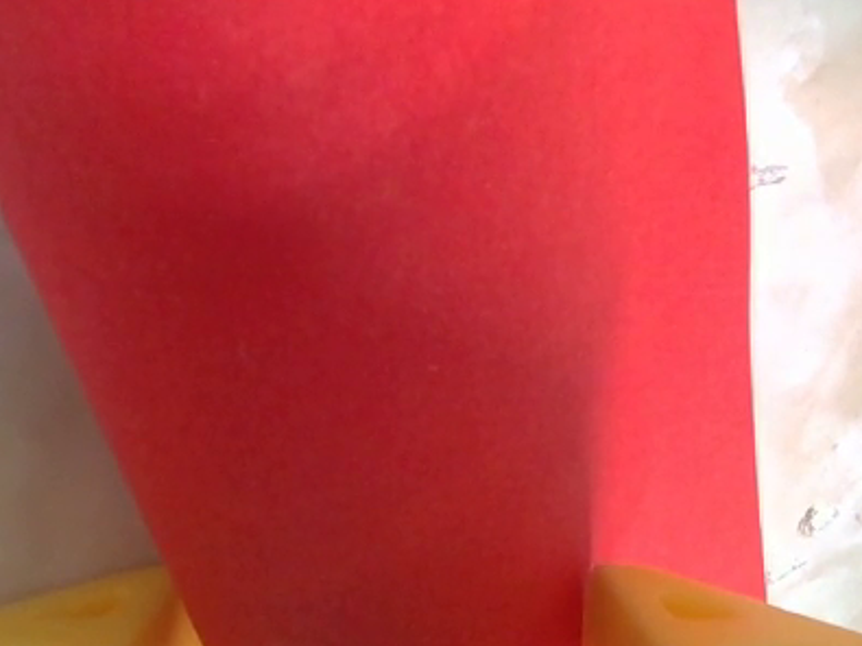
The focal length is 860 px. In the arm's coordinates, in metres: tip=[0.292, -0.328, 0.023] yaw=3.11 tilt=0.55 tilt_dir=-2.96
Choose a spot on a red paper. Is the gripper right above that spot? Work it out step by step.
Red paper: at (337, 62)
Spot straight below the gripper: (390, 602)
Gap right in the image: about -0.006 m
Gap up in the image: about 0.058 m
Image right, in the arm's axes = (cos(yaw), sin(yaw)) = (cos(3.11), sin(3.11)) = (-1.000, 0.032)
Image up, in the arm's axes = (-sin(yaw), cos(yaw)) = (-0.032, -1.000)
Move = gap right * image right + gap up * image up = -0.006 * (-1.000, 0.032) + 0.058 * (-0.032, -1.000) = (0.004, -0.058) m
Goal = tip + move = (0.292, -0.328) + (0.004, -0.058) = (0.296, -0.386) m
Distance to move = sqrt(0.004^2 + (-0.058)^2) = 0.058 m
Lined up (within 0.02 m)? 0.058 >= 0.02, so no
